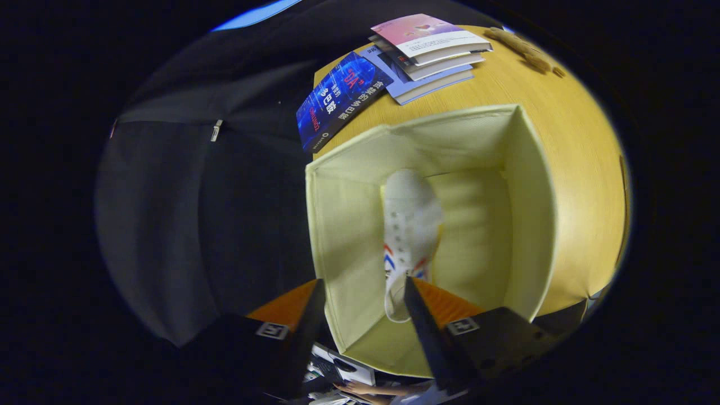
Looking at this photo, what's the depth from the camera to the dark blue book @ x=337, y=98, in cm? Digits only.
31.2
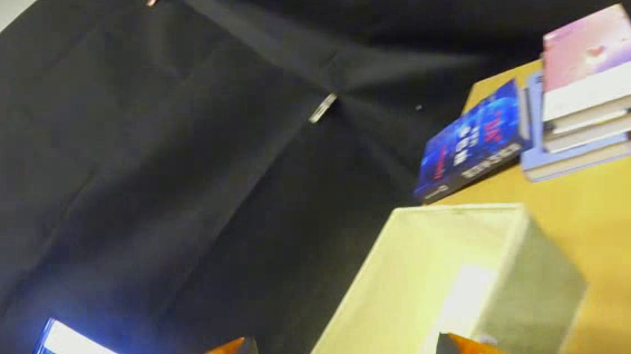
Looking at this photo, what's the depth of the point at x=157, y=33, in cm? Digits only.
107.9
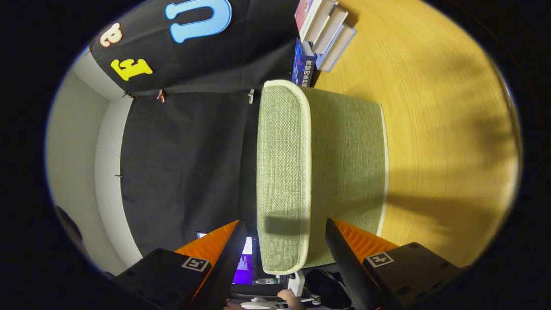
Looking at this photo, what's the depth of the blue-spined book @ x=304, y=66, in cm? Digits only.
39.5
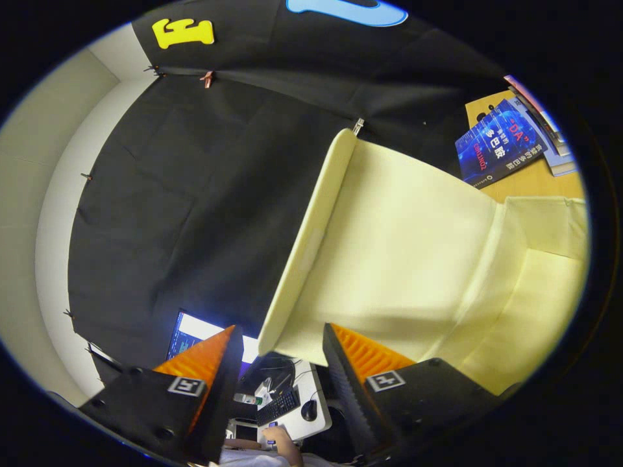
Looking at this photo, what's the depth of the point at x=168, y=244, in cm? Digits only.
71.9
